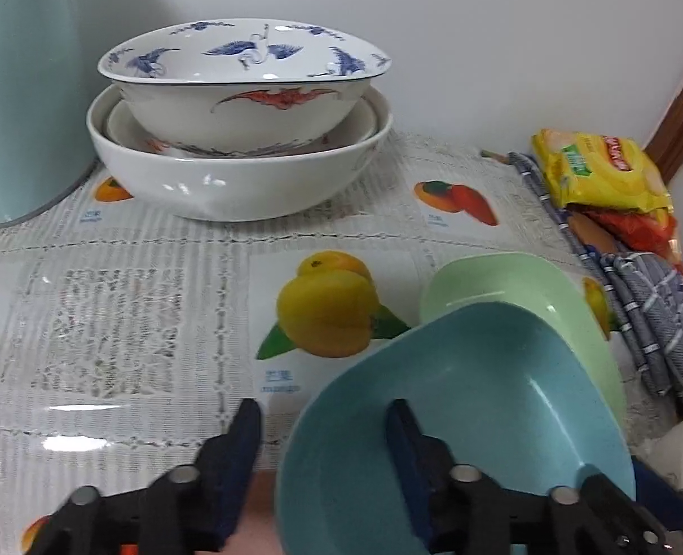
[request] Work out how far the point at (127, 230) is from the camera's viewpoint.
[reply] The distance between the lens and the point at (127, 230) is 18.6 centimeters.
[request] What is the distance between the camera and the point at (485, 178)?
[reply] The point at (485, 178) sits 33.3 centimeters from the camera.
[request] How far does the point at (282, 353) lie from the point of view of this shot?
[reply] Looking through the camera, the point at (282, 353) is about 15.7 centimeters away.
